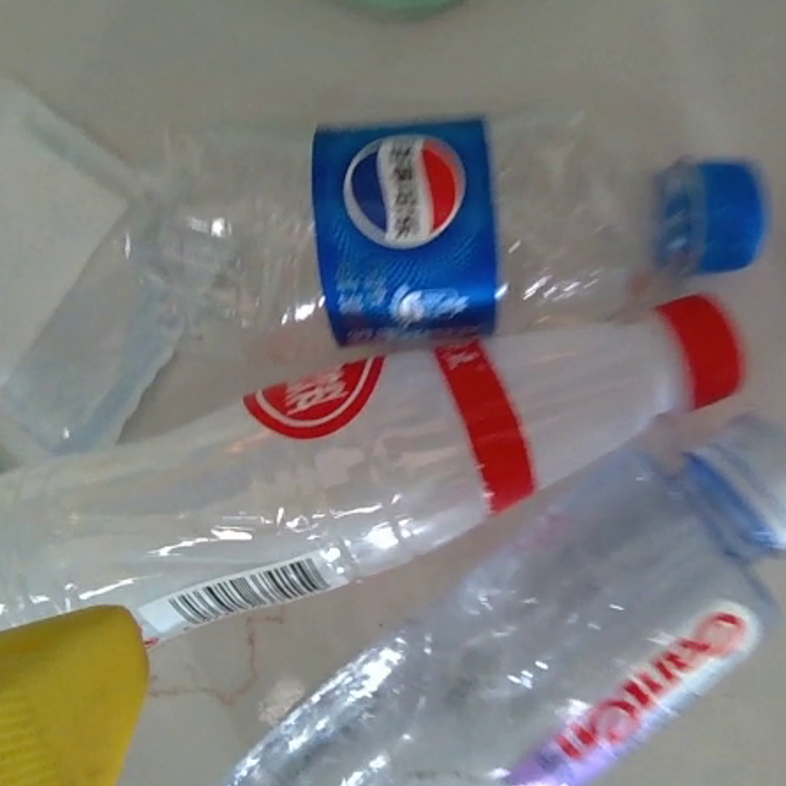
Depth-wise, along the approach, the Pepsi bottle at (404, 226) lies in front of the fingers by 8.6 centimeters.
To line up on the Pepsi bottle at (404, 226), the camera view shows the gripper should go up.
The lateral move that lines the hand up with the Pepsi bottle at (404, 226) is 1.8 centimeters to the left.
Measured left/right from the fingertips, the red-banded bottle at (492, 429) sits 0.2 centimeters to the right.
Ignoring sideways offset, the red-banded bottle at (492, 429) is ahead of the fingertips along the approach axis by 7.3 centimeters.
